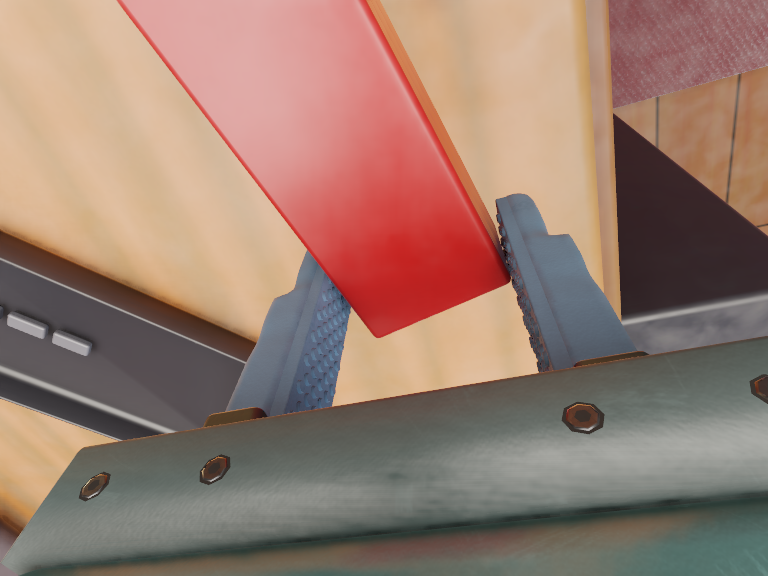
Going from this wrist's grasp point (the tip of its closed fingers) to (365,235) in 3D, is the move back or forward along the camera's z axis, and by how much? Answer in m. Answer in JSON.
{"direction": "back", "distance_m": 0.029}

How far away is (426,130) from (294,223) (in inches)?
1.63

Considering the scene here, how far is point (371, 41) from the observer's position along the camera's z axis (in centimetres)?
9.7

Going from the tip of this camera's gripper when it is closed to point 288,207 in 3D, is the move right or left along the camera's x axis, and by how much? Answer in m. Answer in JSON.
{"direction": "left", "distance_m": 0.036}

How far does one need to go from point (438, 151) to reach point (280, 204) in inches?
1.65

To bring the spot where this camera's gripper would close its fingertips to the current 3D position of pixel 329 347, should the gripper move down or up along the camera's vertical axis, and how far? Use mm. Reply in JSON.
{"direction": "down", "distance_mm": 30}

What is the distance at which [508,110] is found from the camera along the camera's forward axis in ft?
0.748

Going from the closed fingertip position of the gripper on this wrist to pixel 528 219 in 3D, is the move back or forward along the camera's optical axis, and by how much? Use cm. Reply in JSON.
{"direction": "back", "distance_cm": 2.8}

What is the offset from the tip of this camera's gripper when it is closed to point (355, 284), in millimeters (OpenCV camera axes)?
(-20, 13, -20)

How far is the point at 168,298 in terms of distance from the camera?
1.020 ft

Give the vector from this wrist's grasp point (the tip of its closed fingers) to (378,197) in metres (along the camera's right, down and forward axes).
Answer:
(-0.013, -0.009, -0.035)

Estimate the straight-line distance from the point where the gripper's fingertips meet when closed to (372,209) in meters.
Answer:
0.037

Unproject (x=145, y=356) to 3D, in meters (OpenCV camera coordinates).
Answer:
(-0.174, 0.050, 0.340)

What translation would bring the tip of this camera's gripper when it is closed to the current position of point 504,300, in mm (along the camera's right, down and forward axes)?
(64, 22, 142)

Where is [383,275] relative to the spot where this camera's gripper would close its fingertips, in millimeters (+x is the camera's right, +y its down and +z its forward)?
(-12, 11, -22)

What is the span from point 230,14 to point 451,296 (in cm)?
8.6

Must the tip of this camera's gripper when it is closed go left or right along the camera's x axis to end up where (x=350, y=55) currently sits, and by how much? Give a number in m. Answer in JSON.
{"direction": "left", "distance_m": 0.019}

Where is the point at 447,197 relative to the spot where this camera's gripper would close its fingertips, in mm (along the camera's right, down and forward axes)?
(4, -8, -36)

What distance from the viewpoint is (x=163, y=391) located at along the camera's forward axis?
1.184 ft

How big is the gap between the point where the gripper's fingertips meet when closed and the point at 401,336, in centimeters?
17.1
